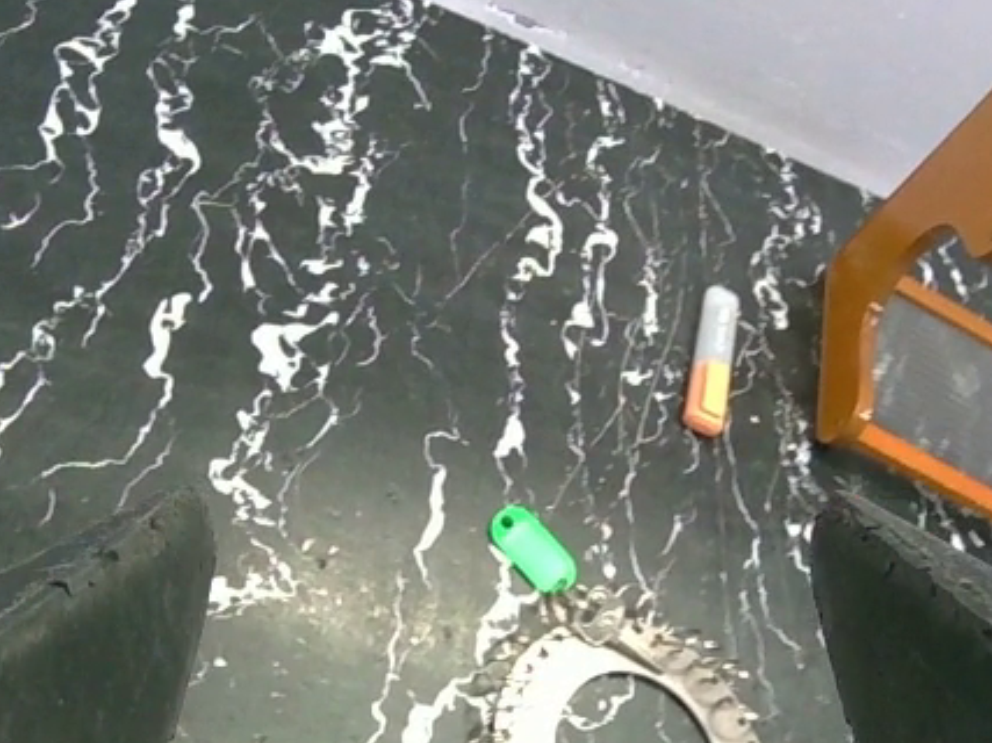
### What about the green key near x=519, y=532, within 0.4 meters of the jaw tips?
yes

